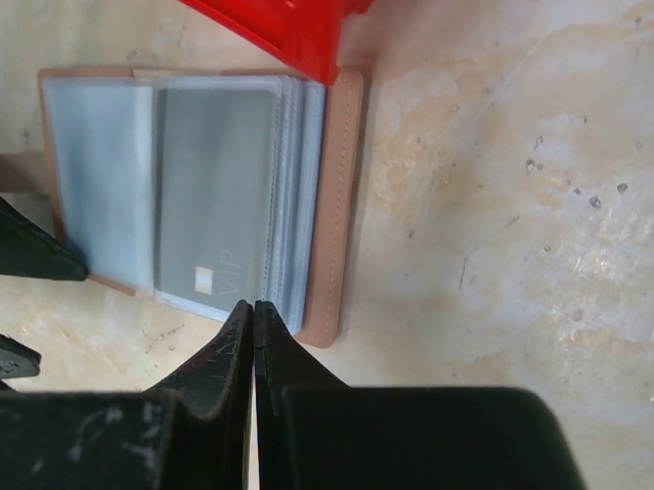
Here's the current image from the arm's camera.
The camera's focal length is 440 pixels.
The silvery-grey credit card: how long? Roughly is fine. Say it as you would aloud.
Nine centimetres
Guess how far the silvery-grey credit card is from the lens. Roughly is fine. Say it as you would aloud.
Eighteen centimetres
